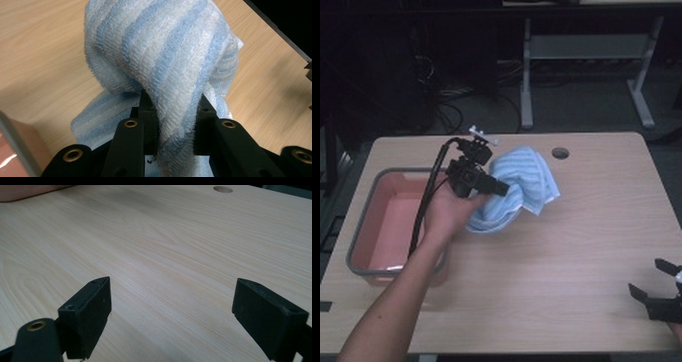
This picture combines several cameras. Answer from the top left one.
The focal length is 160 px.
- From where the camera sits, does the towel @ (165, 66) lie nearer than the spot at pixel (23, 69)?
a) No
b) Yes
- b)
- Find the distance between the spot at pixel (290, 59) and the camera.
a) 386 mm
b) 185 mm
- a)
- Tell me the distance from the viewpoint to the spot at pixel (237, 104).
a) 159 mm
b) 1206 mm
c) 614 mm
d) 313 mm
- d)
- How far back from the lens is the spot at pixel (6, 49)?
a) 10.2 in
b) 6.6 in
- a)
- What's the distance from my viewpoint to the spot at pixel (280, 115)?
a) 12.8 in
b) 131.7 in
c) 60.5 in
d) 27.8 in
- a)
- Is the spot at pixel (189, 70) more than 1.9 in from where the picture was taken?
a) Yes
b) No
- a)
